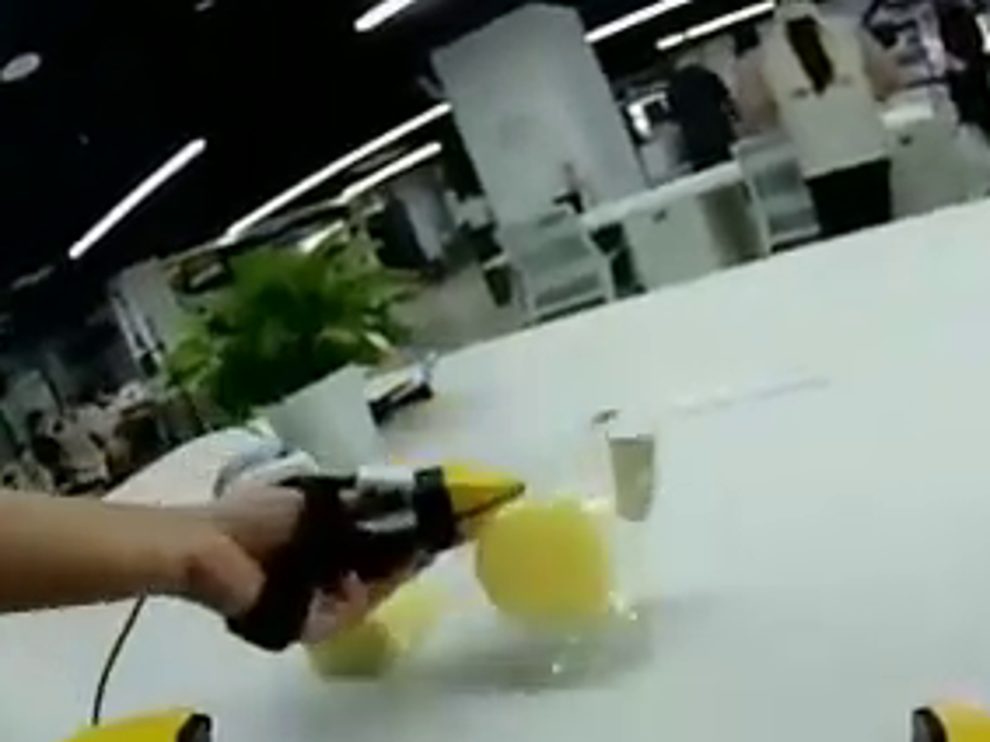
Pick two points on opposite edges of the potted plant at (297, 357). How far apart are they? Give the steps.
Physical span ≈ 27.5 cm
Edge pixels: (267, 421), (352, 244)
Span in pixels = √((352 - 267)² + (421 - 244)²) = 196 px
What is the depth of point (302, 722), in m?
0.44
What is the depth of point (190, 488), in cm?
128.4
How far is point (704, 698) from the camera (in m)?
0.33
